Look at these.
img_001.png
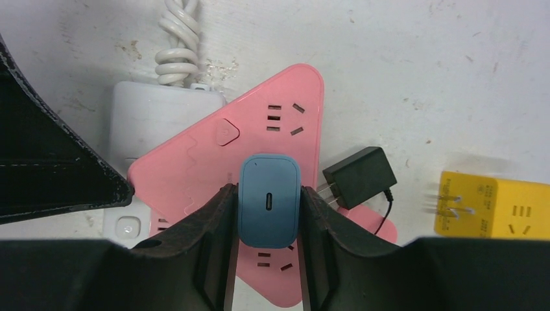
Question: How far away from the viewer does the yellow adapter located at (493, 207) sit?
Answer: 21.1 centimeters

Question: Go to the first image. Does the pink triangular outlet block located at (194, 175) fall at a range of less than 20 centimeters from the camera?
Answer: yes

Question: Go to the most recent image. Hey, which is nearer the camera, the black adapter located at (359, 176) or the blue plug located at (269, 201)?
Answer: the blue plug

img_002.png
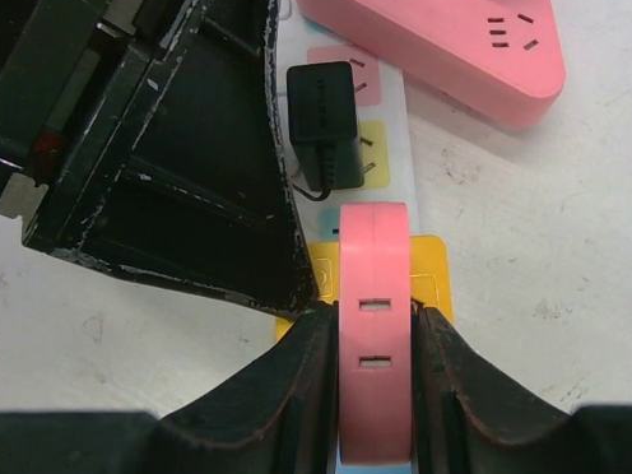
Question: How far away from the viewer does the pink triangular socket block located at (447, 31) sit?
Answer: 24.0 centimeters

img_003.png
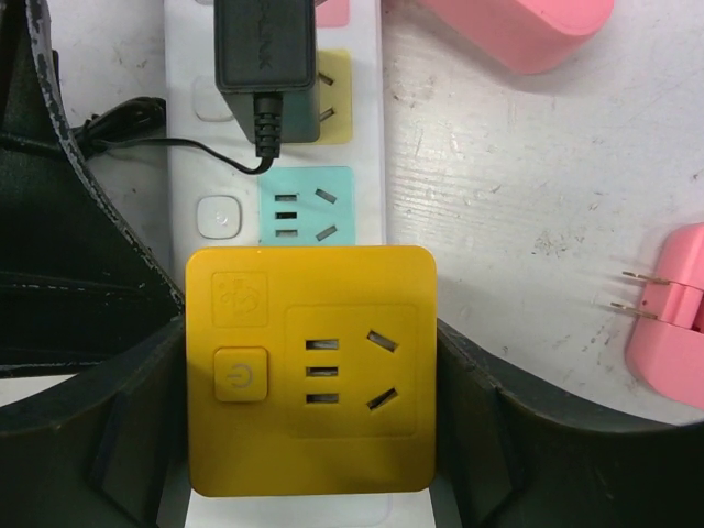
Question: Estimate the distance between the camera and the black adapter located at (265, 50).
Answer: 12.1 centimeters

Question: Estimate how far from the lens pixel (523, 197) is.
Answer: 19.3 centimeters

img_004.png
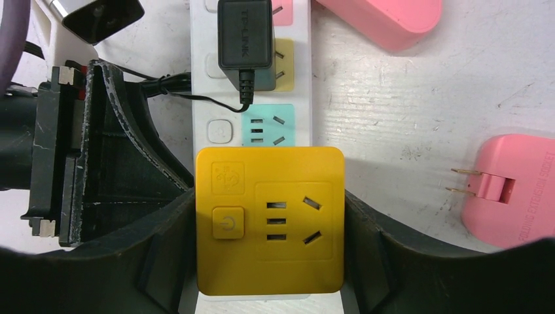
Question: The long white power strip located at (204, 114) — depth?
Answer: 18.7 centimeters

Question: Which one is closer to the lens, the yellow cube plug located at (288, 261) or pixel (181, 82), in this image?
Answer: the yellow cube plug located at (288, 261)

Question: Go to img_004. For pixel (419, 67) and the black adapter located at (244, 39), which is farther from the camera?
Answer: pixel (419, 67)

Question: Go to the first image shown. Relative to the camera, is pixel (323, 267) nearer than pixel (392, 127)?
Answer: yes

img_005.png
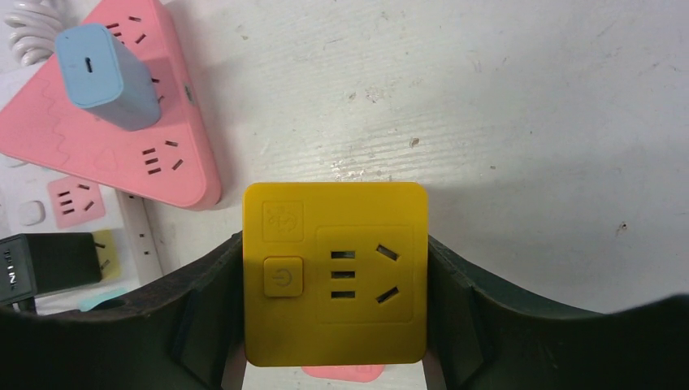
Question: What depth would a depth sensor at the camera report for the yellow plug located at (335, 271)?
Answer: 11.0 centimeters

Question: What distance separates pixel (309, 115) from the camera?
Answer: 21.7 centimeters

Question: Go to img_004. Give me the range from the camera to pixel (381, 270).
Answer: 7.8 centimeters

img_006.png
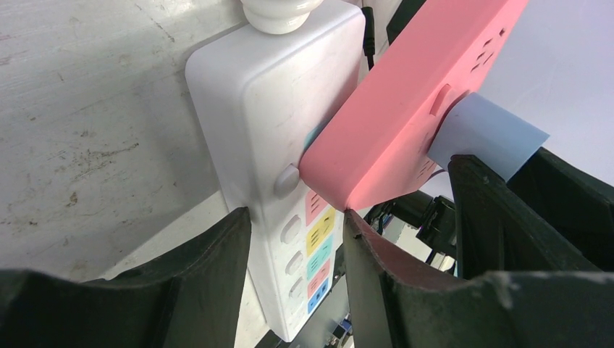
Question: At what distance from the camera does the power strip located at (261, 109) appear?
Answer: 10.6 centimeters

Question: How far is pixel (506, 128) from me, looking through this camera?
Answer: 14.9 centimeters

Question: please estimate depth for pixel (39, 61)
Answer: 7.6 centimeters

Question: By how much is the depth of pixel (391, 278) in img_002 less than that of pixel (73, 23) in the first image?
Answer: 8.9 centimeters

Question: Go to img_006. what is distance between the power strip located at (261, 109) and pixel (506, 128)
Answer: 12.0 centimeters

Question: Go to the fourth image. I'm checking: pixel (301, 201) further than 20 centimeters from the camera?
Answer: no

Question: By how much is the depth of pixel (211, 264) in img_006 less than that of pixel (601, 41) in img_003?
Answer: 10.1 centimeters

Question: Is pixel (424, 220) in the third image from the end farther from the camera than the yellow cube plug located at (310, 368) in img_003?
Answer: yes

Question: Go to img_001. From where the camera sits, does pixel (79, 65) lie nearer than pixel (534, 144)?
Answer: yes

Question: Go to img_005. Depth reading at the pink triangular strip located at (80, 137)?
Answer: 20.8 centimeters

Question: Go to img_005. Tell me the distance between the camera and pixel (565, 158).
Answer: 17.2 centimeters

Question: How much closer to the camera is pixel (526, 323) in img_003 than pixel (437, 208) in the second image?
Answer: 8.6 centimeters

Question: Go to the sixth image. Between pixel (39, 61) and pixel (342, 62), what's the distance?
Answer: 10.1 centimeters

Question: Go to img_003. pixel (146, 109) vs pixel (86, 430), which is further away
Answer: pixel (146, 109)

